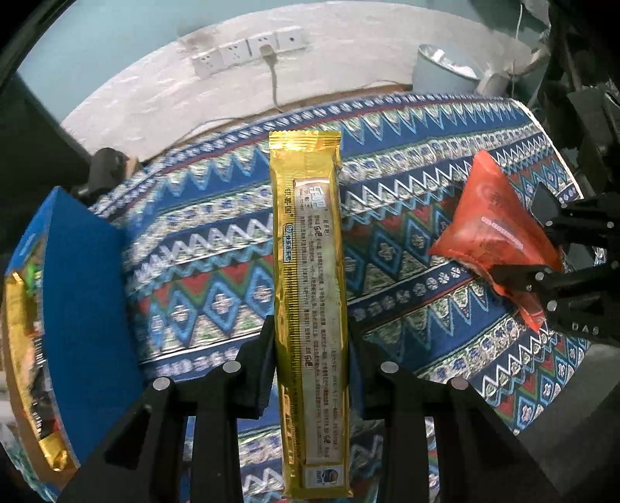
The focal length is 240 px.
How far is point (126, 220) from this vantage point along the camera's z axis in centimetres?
23.5

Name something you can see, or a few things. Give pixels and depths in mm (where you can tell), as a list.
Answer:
- blue box [81,302]
- long gold snack packet [307,271]: 110 mm
- power strip [248,50]
- patterned tablecloth [407,185]: 230 mm
- pale bin [445,69]

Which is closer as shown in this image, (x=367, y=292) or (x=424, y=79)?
(x=367, y=292)

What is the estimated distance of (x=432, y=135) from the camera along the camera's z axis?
0.251m

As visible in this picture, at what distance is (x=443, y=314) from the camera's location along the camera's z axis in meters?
0.187

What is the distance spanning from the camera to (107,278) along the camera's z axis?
170 mm

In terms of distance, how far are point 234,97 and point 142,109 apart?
0.322m

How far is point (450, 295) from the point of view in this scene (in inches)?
7.54

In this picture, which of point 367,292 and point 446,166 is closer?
point 367,292

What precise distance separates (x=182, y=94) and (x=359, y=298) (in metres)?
0.798

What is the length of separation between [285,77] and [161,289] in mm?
776

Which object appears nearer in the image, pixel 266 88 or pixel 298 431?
pixel 298 431

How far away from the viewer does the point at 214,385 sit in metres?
0.068

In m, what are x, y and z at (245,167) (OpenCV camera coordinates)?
(-0.068, -0.101, 0.236)

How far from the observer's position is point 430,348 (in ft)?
0.587

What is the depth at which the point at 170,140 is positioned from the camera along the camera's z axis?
0.692 metres

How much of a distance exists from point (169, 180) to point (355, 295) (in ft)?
0.781

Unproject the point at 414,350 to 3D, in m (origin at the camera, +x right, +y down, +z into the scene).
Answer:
(0.091, 0.077, 0.180)
